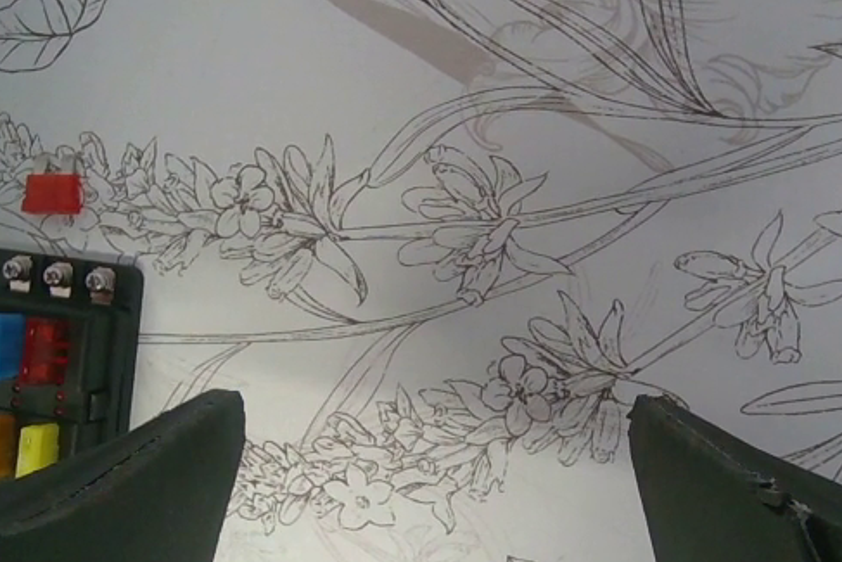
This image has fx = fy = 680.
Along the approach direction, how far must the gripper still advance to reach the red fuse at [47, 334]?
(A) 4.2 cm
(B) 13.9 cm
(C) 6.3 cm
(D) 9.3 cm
A
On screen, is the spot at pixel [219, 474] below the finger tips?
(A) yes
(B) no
A
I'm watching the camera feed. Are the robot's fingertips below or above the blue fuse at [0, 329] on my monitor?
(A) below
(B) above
A
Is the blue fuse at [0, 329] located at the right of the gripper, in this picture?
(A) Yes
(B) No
B
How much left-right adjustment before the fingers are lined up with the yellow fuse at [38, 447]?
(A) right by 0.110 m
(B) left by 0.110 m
B
